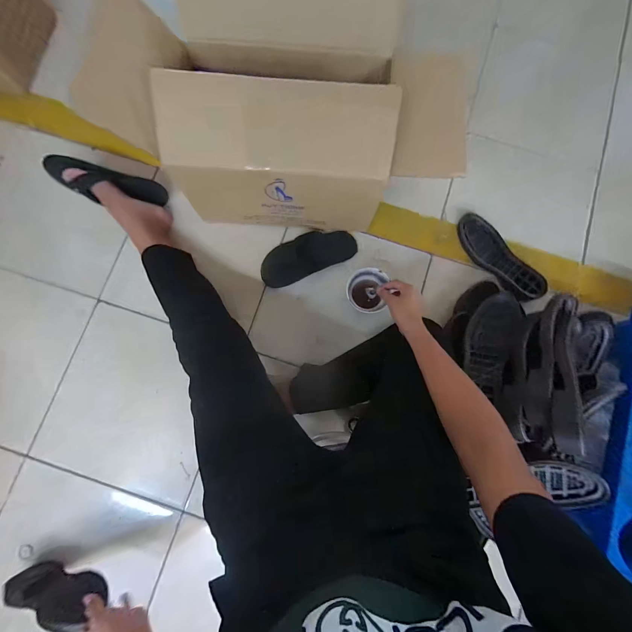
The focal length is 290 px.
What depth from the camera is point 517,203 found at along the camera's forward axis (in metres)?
0.880

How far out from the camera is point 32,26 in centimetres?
78.3

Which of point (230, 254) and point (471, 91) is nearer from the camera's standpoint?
point (230, 254)

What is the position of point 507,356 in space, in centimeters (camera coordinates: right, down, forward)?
(38.1, 8.0, 57.3)

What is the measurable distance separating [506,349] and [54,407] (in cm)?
104.2

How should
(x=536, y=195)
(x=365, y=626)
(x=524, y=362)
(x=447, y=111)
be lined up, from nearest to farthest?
(x=365, y=626) < (x=524, y=362) < (x=447, y=111) < (x=536, y=195)

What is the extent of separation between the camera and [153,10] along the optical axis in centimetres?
54.9

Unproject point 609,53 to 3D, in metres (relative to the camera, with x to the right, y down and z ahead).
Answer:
(0.888, -0.793, 0.872)

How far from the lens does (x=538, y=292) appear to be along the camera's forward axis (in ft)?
2.392

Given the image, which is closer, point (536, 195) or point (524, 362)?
point (524, 362)

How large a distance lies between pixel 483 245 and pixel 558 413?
1.485 ft

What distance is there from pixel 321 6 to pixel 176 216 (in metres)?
0.575

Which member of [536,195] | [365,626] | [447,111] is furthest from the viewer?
[536,195]

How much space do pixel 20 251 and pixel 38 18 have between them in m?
0.644

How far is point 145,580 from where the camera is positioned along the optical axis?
2.165 ft

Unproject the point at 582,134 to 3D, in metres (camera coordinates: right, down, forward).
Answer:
(0.916, -0.623, 0.991)

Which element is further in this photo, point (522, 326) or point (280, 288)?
point (280, 288)

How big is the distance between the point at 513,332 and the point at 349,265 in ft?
1.318

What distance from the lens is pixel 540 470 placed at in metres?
0.541

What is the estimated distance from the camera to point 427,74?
23.66 inches

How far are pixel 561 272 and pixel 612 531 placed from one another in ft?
1.925

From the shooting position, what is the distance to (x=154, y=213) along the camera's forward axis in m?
0.736

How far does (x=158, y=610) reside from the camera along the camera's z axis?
0.642m
